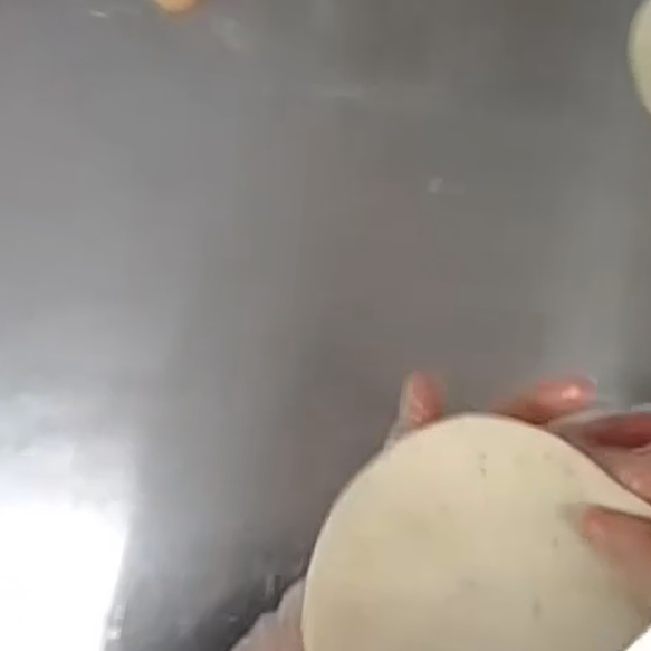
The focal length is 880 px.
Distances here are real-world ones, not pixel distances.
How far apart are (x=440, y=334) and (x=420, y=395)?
341mm

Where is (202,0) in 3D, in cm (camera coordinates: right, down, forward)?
(-7.3, -20.4, 56.5)

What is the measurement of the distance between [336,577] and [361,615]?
1.6cm

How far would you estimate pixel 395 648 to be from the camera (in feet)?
1.034

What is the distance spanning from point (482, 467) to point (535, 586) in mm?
51

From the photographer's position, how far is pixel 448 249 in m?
0.661

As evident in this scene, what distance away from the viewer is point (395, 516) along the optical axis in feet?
1.046

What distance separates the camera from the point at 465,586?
32.2 cm

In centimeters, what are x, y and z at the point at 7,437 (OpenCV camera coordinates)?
(-18.8, 6.8, 57.1)

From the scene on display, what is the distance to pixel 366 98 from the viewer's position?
0.604 m

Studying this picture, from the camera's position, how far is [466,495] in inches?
12.70

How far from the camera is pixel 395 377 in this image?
662 mm

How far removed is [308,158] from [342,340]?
13.4cm

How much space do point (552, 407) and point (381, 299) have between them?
12.91 inches

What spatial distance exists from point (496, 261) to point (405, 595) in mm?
417

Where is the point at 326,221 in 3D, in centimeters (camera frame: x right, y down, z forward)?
(0.4, -7.3, 62.4)

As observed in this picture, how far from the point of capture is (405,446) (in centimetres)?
32.1

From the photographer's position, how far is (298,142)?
60.3cm
